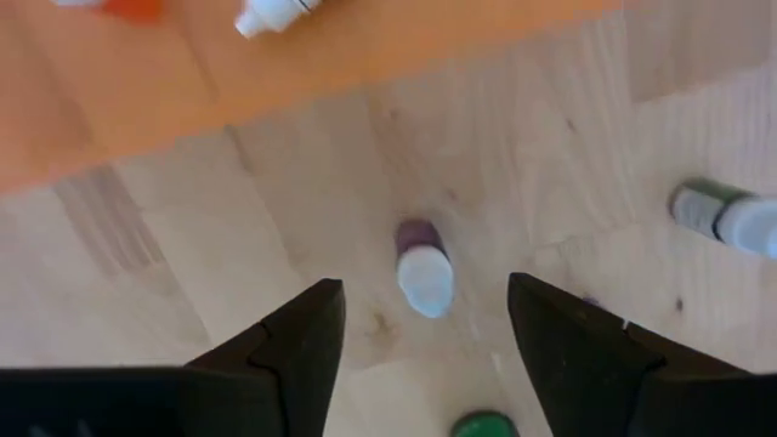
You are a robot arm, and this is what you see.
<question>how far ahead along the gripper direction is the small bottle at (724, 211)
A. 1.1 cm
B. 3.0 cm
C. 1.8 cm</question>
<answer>B.</answer>
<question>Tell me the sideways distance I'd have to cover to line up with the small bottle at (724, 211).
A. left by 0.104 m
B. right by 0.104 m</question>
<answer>B.</answer>
